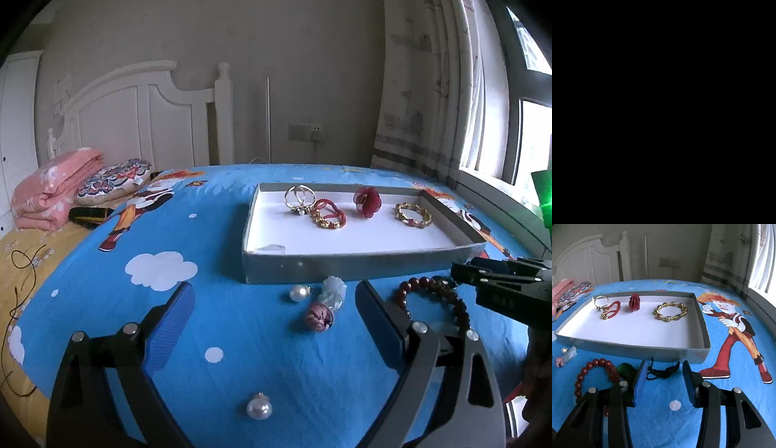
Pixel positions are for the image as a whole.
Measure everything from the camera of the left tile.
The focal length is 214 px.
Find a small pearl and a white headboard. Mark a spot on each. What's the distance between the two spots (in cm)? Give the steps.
Small pearl: at (297, 293), depth ≈ 15.9 cm
White headboard: at (138, 114), depth ≈ 82.3 cm
Gap in the image plane ≈ 97.1 cm
Depth gap = 82.3 - 15.9 = 66.4 cm
Distance = √(gap in the image plane² + depth gap²) = √(97.1² + 66.4²) = 117.6 cm
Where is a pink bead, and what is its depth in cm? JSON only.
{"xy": [319, 317], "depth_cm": 13.3}
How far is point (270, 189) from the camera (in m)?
0.314
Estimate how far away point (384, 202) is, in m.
0.319
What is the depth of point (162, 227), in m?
0.268
